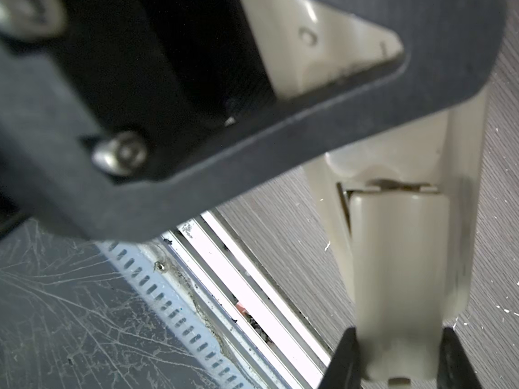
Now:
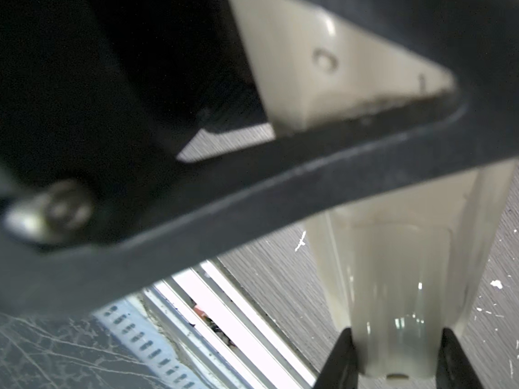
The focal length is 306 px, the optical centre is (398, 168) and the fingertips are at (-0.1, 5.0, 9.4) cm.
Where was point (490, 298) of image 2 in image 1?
[517, 299]
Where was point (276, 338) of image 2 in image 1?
[309, 336]
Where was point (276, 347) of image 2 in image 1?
[309, 344]
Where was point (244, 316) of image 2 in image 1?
[281, 313]
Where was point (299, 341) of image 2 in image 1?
[330, 338]
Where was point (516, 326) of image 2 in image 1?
out of view
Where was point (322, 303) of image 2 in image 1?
[350, 301]
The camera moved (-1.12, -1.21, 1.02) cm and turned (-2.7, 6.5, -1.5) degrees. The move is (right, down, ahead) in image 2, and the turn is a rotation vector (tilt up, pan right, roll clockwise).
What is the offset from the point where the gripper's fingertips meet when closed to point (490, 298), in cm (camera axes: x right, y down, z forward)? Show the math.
Same point in image 1: (517, 299)
Lens distortion: small
Corrected for the turn = (517, 299) rotated by (2.7, -6.5, 1.5) degrees = (474, 280)
Disparity in y = 280 - 298 = -18 px
Pixels from centre = 280 - 168 = 112 px
Depth = (focal length × move down - pixels from centre × move ahead) / disparity = (306 × (-1.21) - 112 × 1.02) / (-18) = (-370.26 - 114.24) / (-18) = -484.5 / (-18) = 26.9 cm
Right of the camera ≈ 8.1 cm
Down from the camera ≈ 10.7 cm
From the fingertips = (right, down, depth) - fingertips = (8.1, 10.7, 26.9) - (-0.1, 5.0, 9.4) = (8.2, 5.7, 17.5) cm
Would closing now pinch that exact spot? no
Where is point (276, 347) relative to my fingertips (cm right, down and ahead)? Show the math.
Same point in image 1: (309, 344)
Lens distortion: small
Corrected for the turn = (309, 344) rotated by (2.7, -6.5, 1.5) degrees = (268, 329)
Disparity in y = 329 - 347 = -18 px
Pixels from centre = 329 - 168 = 161 px
Depth = (focal length × move down - pixels from centre × move ahead) / disparity = (306 × (-1.21) - 161 × 1.02) / (-18) = (-370.26 - 164.22) / (-18) = -534.48 / (-18) = 29.7 cm
Right of the camera ≈ -11.8 cm
Down from the camera ≈ 16.3 cm
From the fingertips = (right, down, depth) - fingertips = (-11.8, 16.3, 29.7) - (-0.1, 5.0, 9.4) = (-11.7, 11.3, 20.3) cm
Would closing now pinch that exact spot? no
